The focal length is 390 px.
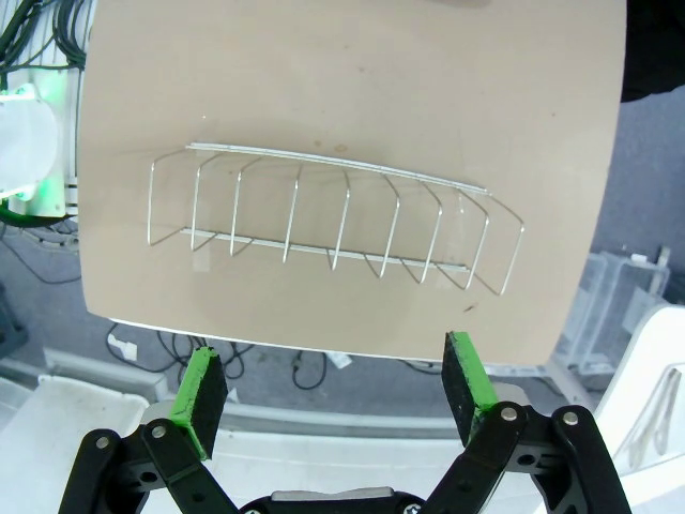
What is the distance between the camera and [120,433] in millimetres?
1309

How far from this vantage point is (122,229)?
377 mm

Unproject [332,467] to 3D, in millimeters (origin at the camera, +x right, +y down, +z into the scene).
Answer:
(-59, 828, 1432)

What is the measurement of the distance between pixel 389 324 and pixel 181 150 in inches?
11.33

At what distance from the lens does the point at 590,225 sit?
395 mm

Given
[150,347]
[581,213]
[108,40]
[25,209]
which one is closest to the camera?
[108,40]

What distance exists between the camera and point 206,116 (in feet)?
1.13

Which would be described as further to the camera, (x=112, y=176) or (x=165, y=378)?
(x=165, y=378)

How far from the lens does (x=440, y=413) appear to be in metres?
1.62

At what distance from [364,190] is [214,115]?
166 mm

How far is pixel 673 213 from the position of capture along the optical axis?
1.31 metres

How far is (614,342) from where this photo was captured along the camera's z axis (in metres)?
1.46

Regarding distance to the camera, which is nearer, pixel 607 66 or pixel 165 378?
pixel 607 66

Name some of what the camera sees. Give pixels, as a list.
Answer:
- wire rack [332,220]

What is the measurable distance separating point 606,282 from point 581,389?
0.83m

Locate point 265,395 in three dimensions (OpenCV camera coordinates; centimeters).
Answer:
(-34.6, 56.6, 157.7)

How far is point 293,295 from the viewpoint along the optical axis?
0.41 meters

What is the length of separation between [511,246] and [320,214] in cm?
20.9
